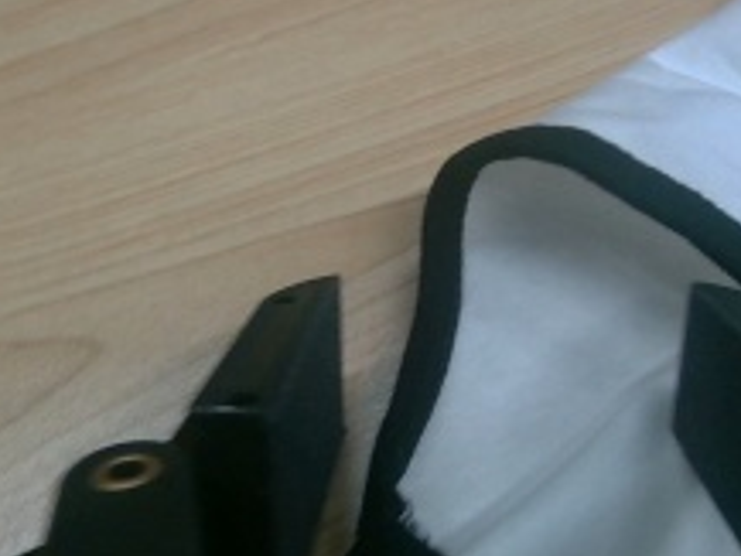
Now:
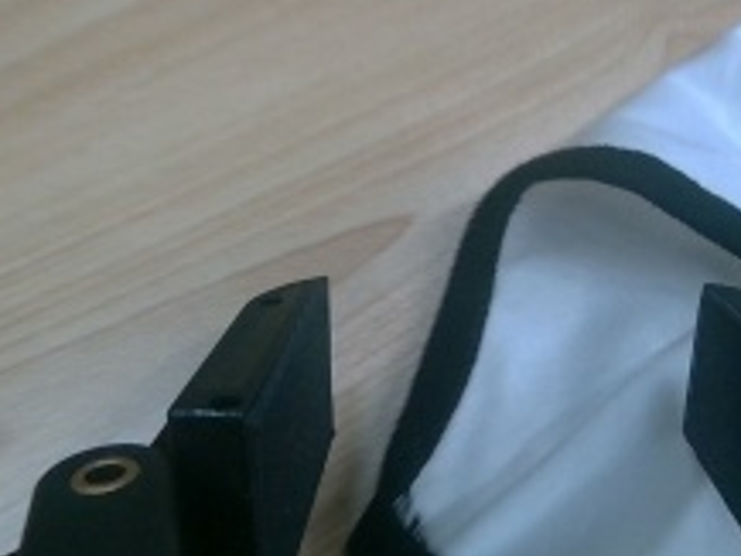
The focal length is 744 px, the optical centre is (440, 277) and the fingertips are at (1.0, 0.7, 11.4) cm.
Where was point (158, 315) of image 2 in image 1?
[254, 250]
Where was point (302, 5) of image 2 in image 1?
out of view
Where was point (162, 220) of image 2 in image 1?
[263, 165]
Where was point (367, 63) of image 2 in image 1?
[464, 43]
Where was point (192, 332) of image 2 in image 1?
[285, 269]
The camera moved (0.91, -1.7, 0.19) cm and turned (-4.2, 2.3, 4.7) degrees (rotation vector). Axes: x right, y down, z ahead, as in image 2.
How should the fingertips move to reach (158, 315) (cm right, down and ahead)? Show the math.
In image 1: (254, 250)
Lens distortion: small
Corrected for the turn = (254, 250) rotated by (4.2, -2.3, -4.7) degrees = (217, 211)
Shift in y = 211 - 315 = -104 px
Pixels from centre = 211 - 277 = -66 px
Depth = (focal length * move down - pixels from centre * move ahead) / shift = (744 * (-1.7) - (-66) * 0.19) / (-104) = (-1264.8 - (-12.54)) / (-104) = -1252.26 / (-104) = 12.0 cm
Right of the camera = (x - centre x) * depth / focal length = (158 - 440) * 12.0 / 744 = -4.5 cm
Down from the camera = (y - centre y) * depth / focal length = (315 - 277) * 12.0 / 744 = 0.6 cm
Offset = (right, down, depth) - fingertips = (-4.5, 0.6, 12.0) - (1.0, 0.7, 11.4) = (-5.5, -0.1, 0.6) cm
Would the fingertips close on that exact spot? no
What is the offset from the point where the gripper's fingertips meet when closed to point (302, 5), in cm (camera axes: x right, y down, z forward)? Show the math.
In image 1: out of view, so can't triangulate
Depth by eye ~ 15.6 cm
Right of the camera = (x - centre x) * depth / focal length = (302 - 440) * 15.6 / 744 = -2.9 cm
Down from the camera = (y - centre y) * depth / focal length = (5 - 277) * 15.6 / 744 = -5.7 cm
Offset = (right, down, depth) - fingertips = (-2.9, -5.7, 15.6) - (1.0, 0.7, 11.4) = (-3.9, -6.4, 4.2) cm
Would the fingertips close on that exact spot? no
